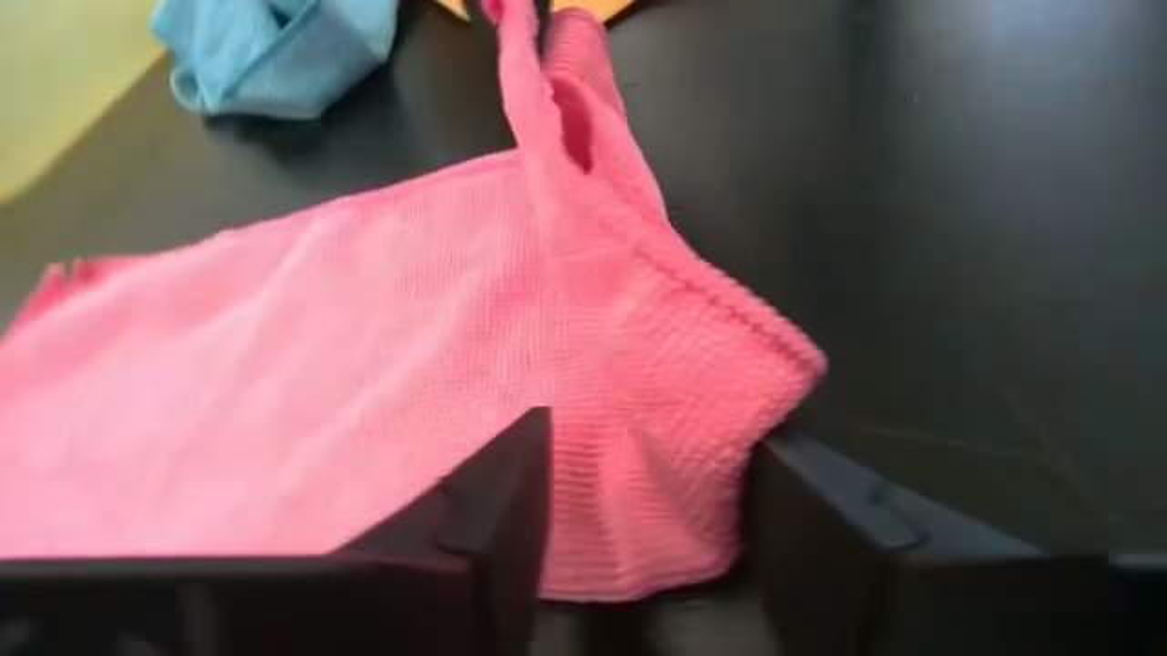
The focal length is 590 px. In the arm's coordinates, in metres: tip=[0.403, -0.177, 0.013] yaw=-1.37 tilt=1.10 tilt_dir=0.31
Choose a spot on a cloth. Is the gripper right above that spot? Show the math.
Cloth: pixel (265, 374)
Where the gripper would land: (643, 436)
Error right in the image ≈ -0.109 m
Error up in the image ≈ 0.047 m
Image right, in the arm's axes = (cos(yaw), sin(yaw)) = (cos(-1.37), sin(-1.37)) = (0.199, -0.980)
Image up, in the arm's axes = (-sin(yaw), cos(yaw)) = (0.980, 0.199)
Move = error right × image right + error up × image up = -0.109 × (0.199, -0.980) + 0.047 × (0.980, 0.199) = (0.024, 0.116) m
Target = tip + move = (0.403, -0.177) + (0.024, 0.116) = (0.427, -0.061) m
Distance to move = √(0.024² + 0.116²) = 0.118 m
Lined up (within 0.02 m)? 0.118 ≥ 0.02, so no
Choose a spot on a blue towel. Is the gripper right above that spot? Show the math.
Blue towel: pixel (274, 55)
Where the gripper would land: (643, 436)
Error right in the image ≈ -0.158 m
Error up in the image ≈ 0.224 m
Image right, in the arm's axes = (cos(yaw), sin(yaw)) = (cos(-1.37), sin(-1.37)) = (0.199, -0.980)
Image up, in the arm's axes = (-sin(yaw), cos(yaw)) = (0.980, 0.199)
Move = error right × image right + error up × image up = -0.158 × (0.199, -0.980) + 0.224 × (0.980, 0.199) = (0.188, 0.199) m
Target = tip + move = (0.403, -0.177) + (0.188, 0.199) = (0.591, 0.022) m
Distance to move = √(0.188² + 0.199²) = 0.274 m
Lined up (within 0.02 m)? 0.274 ≥ 0.02, so no
